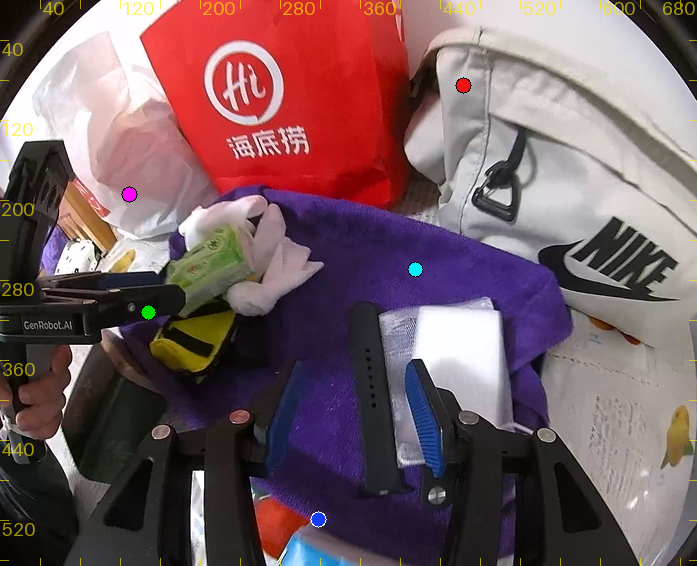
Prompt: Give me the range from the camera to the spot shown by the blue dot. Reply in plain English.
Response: It's about 11.6 cm away.

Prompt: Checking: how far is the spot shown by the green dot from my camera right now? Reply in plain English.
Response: The depth is 12.7 cm.

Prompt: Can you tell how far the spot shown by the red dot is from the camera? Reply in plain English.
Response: Somewhere near 12.8 cm.

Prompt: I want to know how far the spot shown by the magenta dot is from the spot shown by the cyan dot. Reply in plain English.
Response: The distance is about 34.0 cm.

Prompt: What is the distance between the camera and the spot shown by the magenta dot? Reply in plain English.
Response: It's 24.2 cm away.

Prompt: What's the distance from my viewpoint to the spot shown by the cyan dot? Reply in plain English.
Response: The camera is 21.4 cm from the spot shown by the cyan dot.

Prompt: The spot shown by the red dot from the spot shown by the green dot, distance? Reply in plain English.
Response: Somewhere around 23.7 cm.

